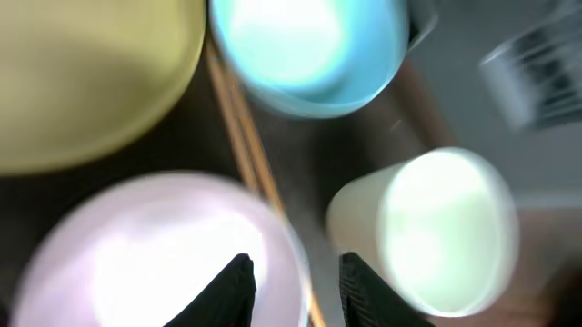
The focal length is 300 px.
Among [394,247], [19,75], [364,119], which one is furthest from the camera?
[364,119]

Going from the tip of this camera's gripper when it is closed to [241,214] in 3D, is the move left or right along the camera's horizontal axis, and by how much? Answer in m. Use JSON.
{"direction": "left", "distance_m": 0.030}

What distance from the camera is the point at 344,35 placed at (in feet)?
0.714

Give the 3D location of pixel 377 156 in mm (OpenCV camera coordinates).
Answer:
(65, -6, 228)

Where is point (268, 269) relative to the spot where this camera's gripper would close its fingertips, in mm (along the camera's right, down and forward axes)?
(-14, 31, 87)

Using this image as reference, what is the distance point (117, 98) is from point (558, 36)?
0.845 feet

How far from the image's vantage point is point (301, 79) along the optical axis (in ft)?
0.702

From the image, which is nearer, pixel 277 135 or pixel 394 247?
pixel 394 247

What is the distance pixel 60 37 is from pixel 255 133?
0.412 feet

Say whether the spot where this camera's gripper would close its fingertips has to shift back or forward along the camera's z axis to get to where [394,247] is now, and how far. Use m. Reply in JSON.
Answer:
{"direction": "forward", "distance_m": 0.036}

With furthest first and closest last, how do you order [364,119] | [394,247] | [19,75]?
[364,119], [19,75], [394,247]

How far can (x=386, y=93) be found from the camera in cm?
23.9

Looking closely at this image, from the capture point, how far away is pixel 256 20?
206 mm

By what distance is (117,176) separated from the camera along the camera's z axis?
0.172 meters

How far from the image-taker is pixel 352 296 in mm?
68

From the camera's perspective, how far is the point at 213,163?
18.9 cm

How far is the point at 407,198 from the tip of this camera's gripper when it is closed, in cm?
7.2

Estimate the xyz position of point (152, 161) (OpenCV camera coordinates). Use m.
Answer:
(-0.085, -0.002, 0.178)

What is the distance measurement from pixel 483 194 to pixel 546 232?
0.643 ft

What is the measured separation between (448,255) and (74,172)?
0.206 meters

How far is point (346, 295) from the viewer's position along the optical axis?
0.235ft

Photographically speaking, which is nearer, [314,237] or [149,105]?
[149,105]

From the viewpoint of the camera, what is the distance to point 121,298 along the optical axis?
15.9 centimetres

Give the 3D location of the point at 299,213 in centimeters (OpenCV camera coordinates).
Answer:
(0.4, 3.4, 20.3)

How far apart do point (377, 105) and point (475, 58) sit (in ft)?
0.239

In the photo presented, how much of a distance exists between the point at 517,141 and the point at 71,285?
29.3 centimetres
